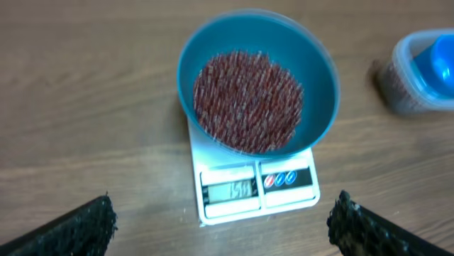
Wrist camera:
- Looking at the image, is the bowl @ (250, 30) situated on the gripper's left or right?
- Right
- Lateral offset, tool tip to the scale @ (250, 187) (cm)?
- Right: 2.7 cm
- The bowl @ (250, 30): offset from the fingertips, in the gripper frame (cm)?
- Right: 2.7 cm; up: 5.6 cm; forward: 22.9 cm
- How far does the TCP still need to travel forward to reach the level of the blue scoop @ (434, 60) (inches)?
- Approximately 10.2 in
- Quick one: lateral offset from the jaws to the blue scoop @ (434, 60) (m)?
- Right: 0.290 m
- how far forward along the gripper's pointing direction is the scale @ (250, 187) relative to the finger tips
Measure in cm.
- Approximately 15.0 cm
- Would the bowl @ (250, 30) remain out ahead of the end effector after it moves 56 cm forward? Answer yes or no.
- No
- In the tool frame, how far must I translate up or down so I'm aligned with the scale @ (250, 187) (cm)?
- Down: 11.5 cm
